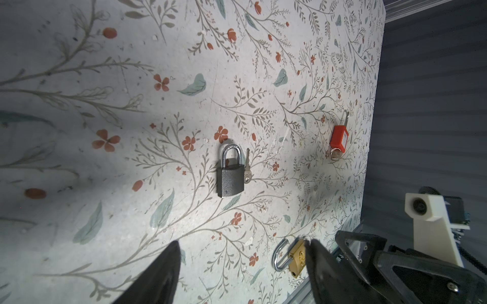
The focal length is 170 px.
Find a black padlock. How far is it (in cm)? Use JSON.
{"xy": [230, 183], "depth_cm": 17.6}
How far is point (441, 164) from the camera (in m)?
0.532
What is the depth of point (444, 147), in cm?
52.9
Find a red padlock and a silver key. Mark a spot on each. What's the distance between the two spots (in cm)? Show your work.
Red padlock: pixel (340, 133), depth ≈ 36.4 cm
Silver key: pixel (249, 178), depth ≈ 21.2 cm
Gap across the image ≈ 21.1 cm
Depth gap = 36.4 − 21.2 = 15.2 cm
Total distance = √(gap across the image² + depth gap²) = √(21.1² + 15.2²) = 26.0 cm
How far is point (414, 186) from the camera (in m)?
0.574
